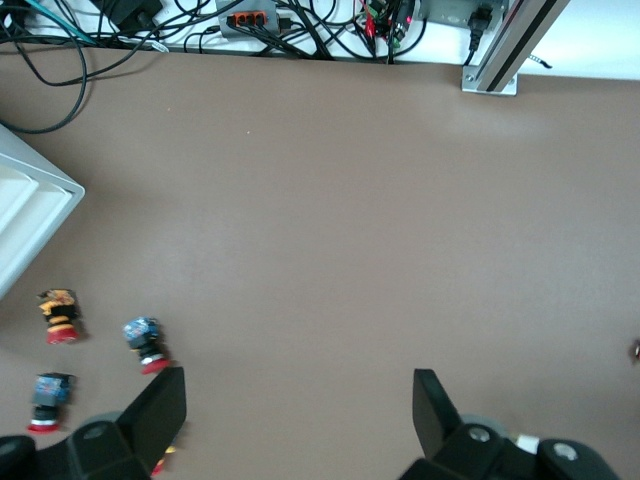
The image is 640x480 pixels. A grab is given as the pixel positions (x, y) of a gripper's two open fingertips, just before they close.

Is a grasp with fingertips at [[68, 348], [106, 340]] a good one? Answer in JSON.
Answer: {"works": false, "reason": "slips"}

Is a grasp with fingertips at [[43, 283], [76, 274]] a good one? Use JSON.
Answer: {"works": false, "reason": "misses"}

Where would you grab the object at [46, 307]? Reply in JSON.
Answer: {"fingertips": [[55, 288], [68, 345]]}

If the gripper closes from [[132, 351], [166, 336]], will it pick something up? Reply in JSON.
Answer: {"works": true}

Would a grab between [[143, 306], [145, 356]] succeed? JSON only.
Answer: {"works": false, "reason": "finger_hits_object"}

